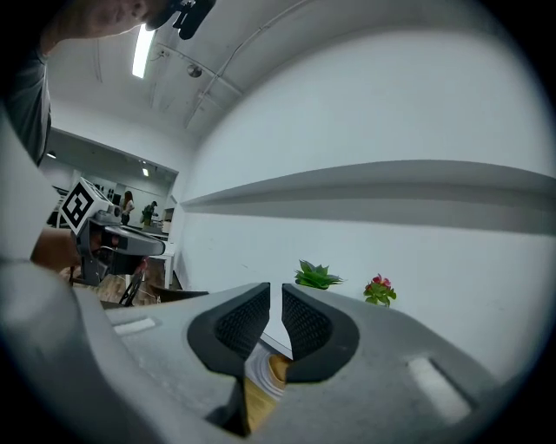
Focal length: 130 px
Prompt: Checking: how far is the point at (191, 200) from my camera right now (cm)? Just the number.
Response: 163.7

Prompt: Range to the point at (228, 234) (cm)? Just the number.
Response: 103.8

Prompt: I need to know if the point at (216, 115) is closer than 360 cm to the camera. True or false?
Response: True.

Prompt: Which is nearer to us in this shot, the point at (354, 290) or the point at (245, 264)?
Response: point at (354, 290)

